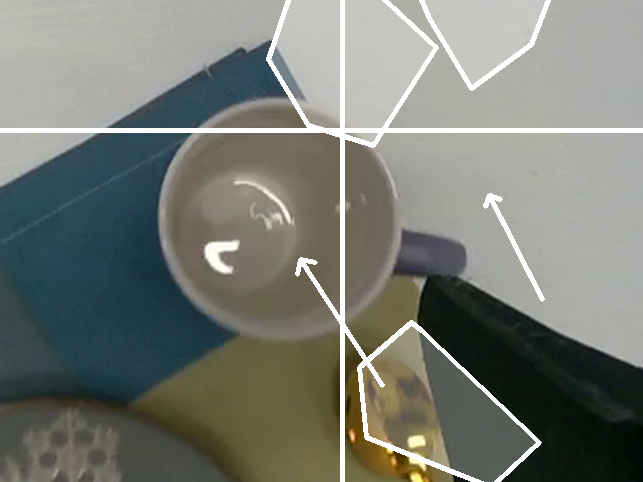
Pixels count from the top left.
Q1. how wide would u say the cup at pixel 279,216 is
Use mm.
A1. 76

